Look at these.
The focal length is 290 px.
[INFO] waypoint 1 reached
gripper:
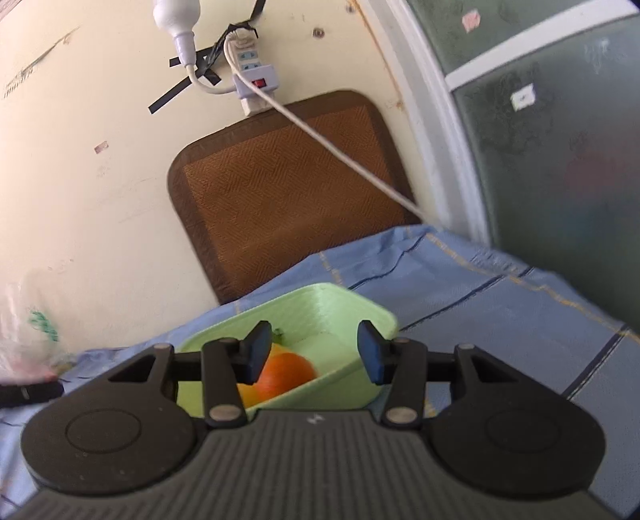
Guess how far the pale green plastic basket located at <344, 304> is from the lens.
26.8 cm.

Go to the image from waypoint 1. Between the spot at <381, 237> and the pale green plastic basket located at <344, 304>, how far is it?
25.9 cm.

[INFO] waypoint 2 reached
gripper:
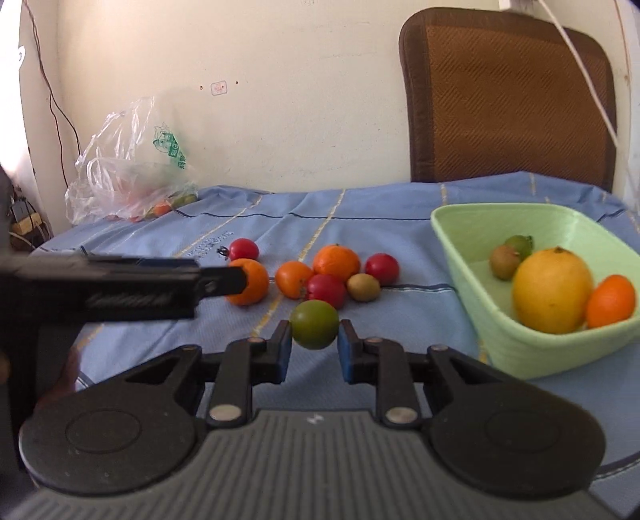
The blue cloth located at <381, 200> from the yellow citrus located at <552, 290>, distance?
30.0 cm.

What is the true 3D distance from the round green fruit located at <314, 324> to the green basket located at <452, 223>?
16.9 cm.

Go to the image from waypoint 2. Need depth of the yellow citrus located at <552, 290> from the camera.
13.3 cm.

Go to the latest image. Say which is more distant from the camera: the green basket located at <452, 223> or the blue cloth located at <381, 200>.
The blue cloth.

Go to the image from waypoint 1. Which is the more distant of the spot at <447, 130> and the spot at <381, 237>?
The spot at <381, 237>.

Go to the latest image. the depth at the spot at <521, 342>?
10.8 cm.

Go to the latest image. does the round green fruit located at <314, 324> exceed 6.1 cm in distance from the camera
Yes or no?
Yes.

